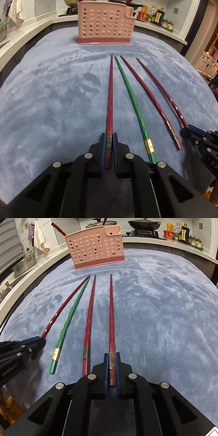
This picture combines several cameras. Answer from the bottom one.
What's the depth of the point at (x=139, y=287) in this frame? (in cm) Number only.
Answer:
19.4
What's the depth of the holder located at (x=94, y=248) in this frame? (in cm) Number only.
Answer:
26.6
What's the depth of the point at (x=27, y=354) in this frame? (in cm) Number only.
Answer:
10.7
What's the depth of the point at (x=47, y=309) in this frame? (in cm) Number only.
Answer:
20.8
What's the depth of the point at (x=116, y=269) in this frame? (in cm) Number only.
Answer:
25.7
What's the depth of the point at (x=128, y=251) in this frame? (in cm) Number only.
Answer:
39.7
